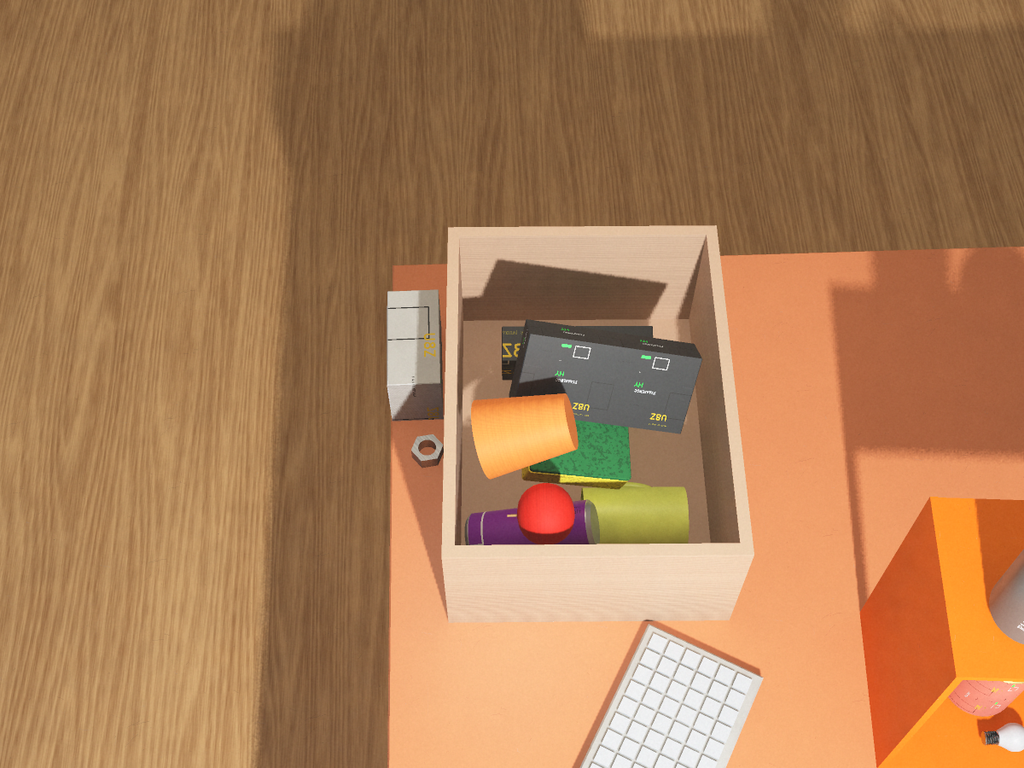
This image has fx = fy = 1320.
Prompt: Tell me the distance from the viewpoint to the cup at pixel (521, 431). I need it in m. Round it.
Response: 1.3 m.

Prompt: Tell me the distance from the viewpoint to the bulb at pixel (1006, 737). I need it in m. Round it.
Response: 1.3 m.

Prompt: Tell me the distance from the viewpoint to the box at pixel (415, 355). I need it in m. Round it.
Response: 1.5 m.

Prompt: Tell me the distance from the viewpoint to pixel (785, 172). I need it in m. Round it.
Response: 2.6 m.

